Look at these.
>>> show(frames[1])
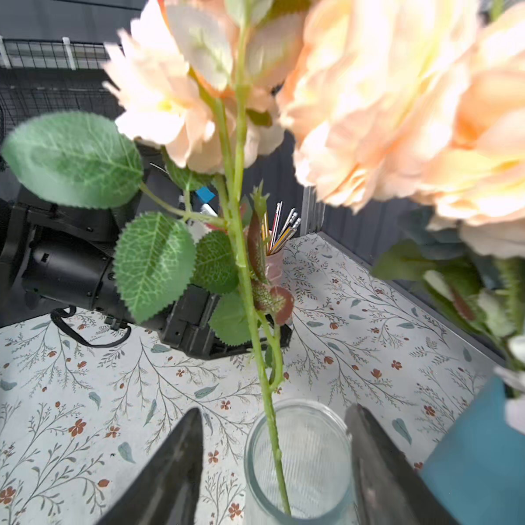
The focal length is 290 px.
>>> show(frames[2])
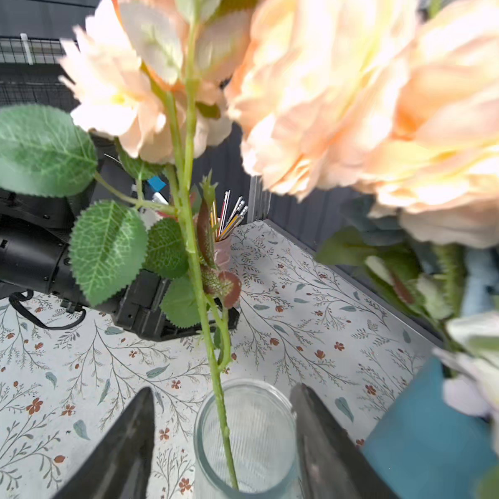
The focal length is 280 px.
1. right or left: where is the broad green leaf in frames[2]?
Left.
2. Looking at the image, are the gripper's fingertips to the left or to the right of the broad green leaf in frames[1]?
Right.
